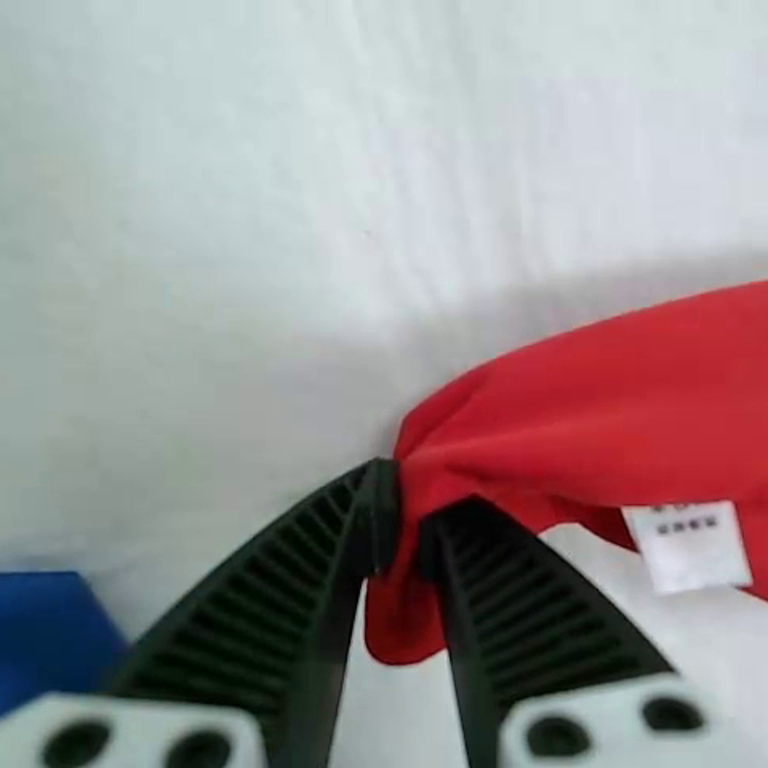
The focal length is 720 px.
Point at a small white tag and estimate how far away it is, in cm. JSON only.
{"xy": [685, 544], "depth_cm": 13.0}
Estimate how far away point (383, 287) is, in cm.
13.6
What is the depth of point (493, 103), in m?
0.125
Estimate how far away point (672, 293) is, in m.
0.132
